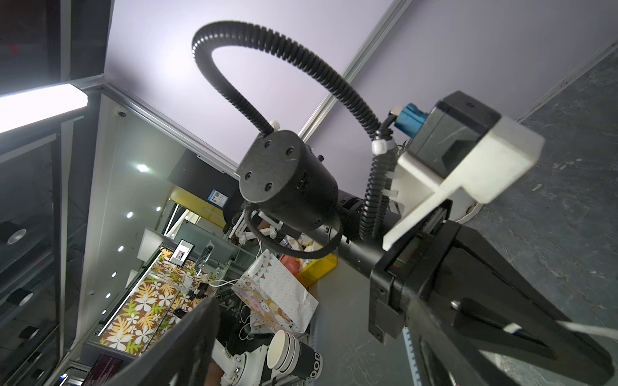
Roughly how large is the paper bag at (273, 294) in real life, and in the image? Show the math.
Physical span: about 27.6 cm
Endpoints: (248, 268), (306, 327)
Span in the image = sqrt((306 - 248)^2 + (327 - 268)^2) = 83 px
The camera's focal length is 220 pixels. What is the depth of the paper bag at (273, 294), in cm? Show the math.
Distance from the camera = focal length * physical span / span in the image = 220 * 27.6 / 83 = 73.2 cm
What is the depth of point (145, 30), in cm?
57.8
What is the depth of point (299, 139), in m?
0.155
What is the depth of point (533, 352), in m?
0.120
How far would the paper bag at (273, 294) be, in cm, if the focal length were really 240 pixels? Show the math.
Distance from the camera = focal length * physical span / span in the image = 240 * 27.6 / 83 = 79.8 cm
